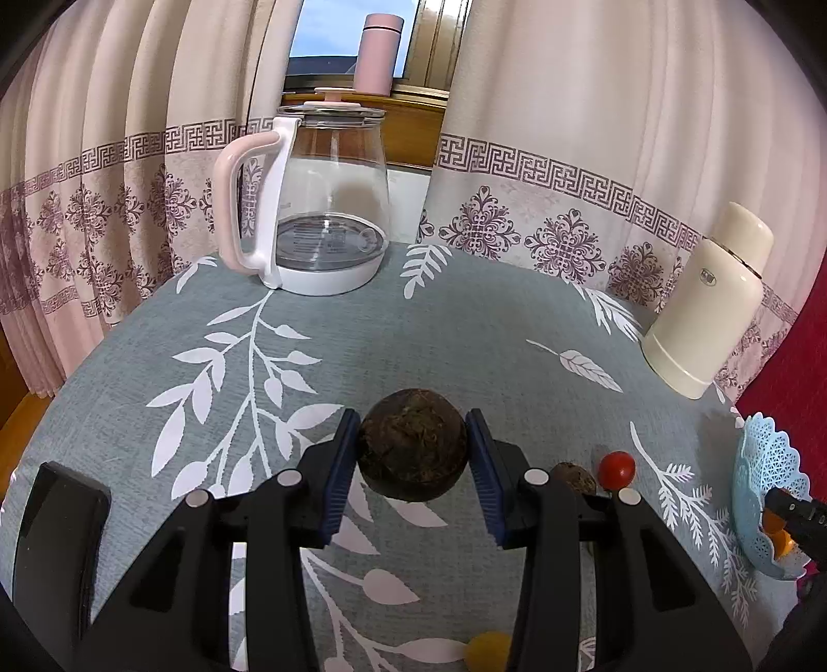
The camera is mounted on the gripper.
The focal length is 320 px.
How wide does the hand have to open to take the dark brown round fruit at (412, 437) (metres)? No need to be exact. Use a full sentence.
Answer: The dark brown round fruit at (412, 437) is approximately 0.04 m in width.
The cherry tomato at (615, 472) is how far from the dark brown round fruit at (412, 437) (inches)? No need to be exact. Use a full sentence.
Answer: The distance of the dark brown round fruit at (412, 437) from the cherry tomato at (615, 472) is about 7 in.
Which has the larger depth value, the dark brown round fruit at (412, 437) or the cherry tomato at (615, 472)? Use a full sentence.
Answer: Ranking the dark brown round fruit at (412, 437) and the cherry tomato at (615, 472) by depth, the farther comes out as the cherry tomato.
